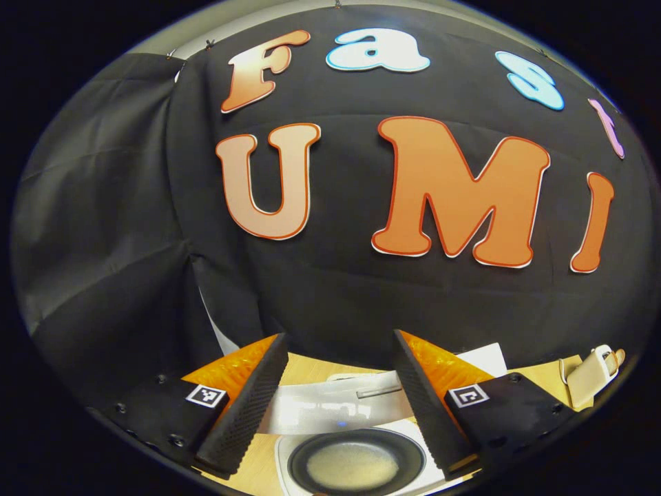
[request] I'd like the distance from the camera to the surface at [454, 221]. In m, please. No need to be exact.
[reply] 0.36 m
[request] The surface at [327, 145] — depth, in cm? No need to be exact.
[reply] 39 cm
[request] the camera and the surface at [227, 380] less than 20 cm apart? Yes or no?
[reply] yes
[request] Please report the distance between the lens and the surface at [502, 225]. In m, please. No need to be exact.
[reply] 0.33 m
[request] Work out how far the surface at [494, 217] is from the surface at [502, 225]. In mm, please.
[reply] 28 mm
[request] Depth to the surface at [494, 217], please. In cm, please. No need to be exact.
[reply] 33 cm
